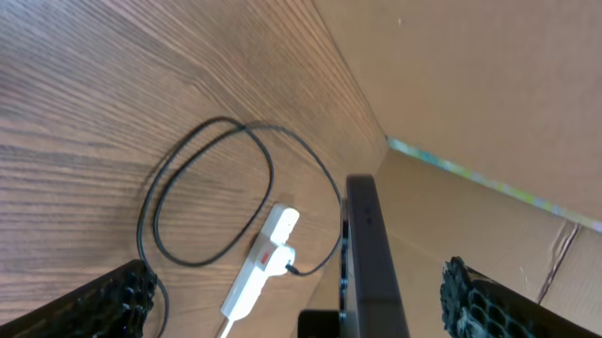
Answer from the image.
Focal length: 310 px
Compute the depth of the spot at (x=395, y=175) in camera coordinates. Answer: 82.7cm
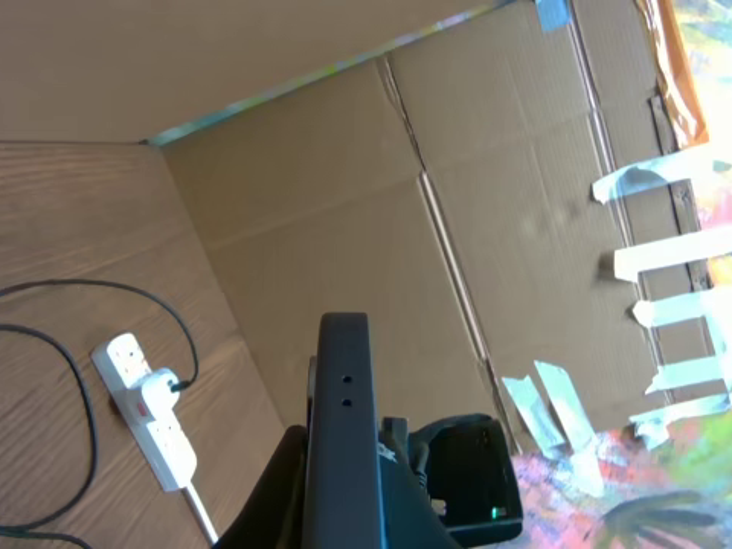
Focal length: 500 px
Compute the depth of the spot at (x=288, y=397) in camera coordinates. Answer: 101.2cm
